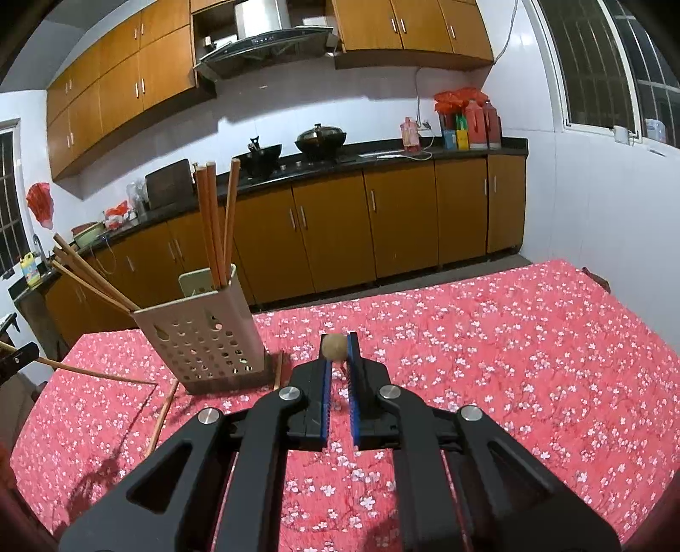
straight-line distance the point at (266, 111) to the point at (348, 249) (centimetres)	116.9
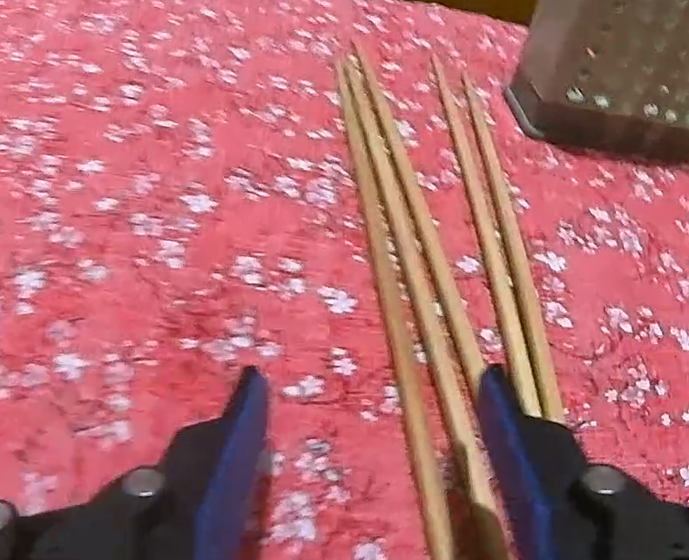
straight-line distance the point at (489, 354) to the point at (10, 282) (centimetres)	17.4
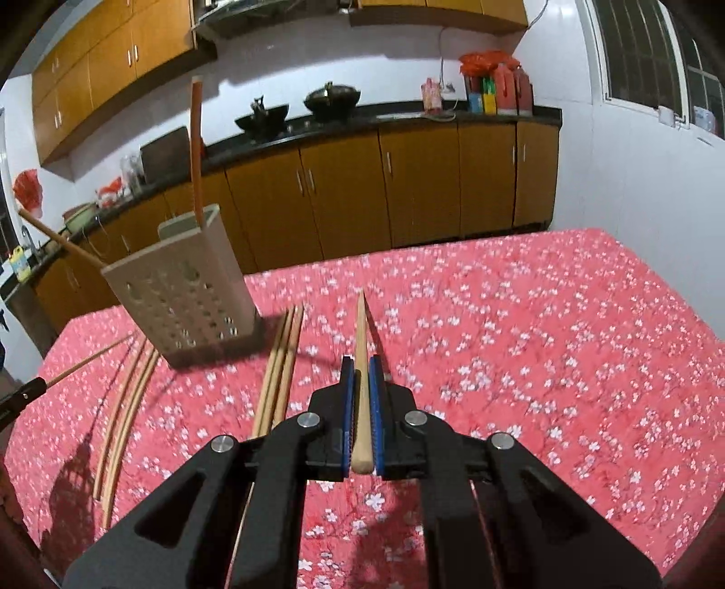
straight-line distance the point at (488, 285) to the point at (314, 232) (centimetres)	121.2
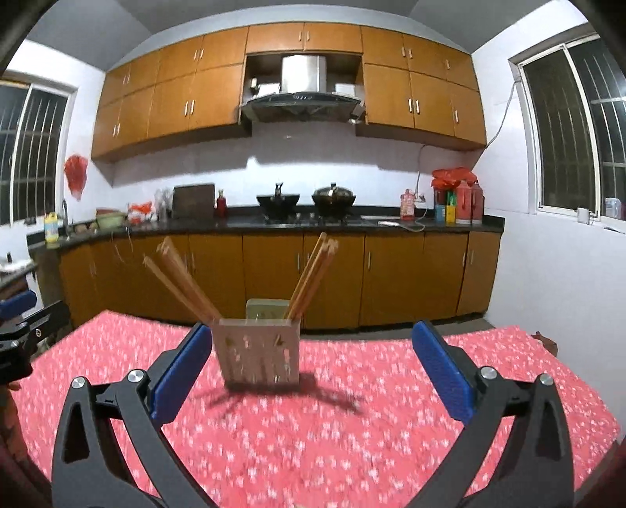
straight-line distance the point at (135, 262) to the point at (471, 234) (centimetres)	249.1
